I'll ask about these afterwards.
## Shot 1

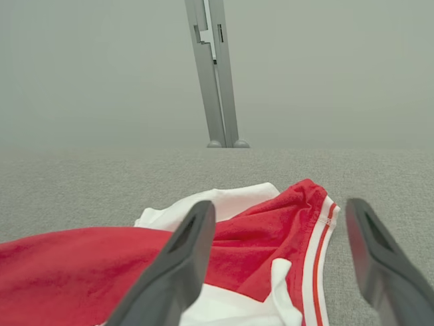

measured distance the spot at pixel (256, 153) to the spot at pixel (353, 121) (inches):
15
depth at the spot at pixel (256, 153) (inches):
17
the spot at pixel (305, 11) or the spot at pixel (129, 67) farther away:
spot at pixel (129, 67)
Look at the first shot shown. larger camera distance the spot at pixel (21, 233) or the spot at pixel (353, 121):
spot at pixel (353, 121)
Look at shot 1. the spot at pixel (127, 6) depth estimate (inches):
29
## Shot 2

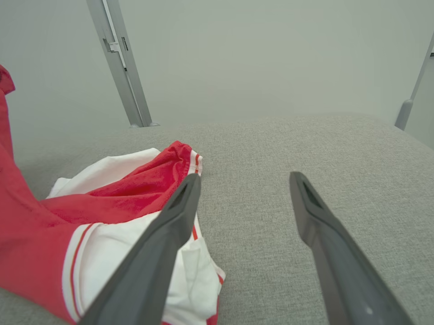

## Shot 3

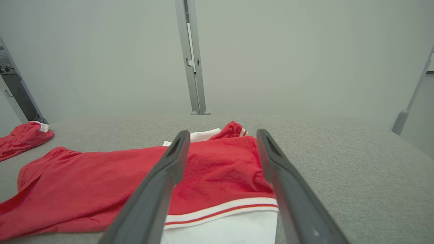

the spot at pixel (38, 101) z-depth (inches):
37
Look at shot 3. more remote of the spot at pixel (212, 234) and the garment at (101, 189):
garment at (101, 189)
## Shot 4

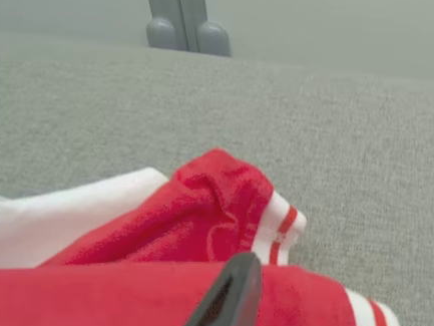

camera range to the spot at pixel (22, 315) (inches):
6
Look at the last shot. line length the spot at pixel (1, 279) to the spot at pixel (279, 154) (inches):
5
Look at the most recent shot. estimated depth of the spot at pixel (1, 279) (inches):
6
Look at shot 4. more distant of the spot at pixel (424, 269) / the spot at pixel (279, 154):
spot at pixel (279, 154)
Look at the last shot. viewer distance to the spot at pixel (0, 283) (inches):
6
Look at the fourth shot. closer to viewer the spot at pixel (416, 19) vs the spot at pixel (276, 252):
spot at pixel (276, 252)
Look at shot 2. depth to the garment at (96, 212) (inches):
9
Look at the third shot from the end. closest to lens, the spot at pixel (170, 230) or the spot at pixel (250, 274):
spot at pixel (170, 230)
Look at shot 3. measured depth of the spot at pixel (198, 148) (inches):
11
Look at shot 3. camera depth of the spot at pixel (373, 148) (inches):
13
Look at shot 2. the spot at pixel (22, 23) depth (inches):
24
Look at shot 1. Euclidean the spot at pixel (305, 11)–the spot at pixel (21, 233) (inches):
24
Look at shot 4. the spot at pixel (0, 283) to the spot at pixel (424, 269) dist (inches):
6
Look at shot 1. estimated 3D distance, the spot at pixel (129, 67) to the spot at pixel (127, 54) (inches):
1
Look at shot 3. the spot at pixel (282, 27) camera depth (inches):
25
